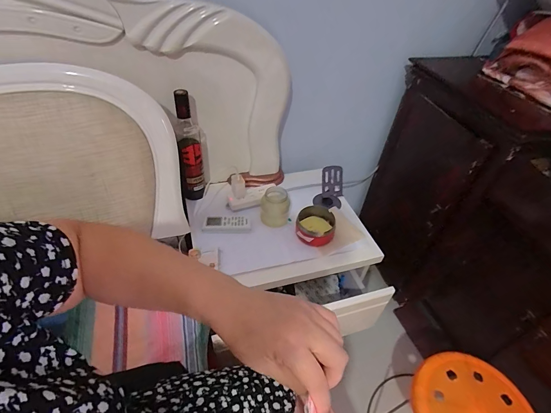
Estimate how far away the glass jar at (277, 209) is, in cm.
80.0
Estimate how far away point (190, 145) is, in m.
0.749
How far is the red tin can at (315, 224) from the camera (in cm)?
78.0
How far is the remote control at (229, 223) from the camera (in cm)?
78.3
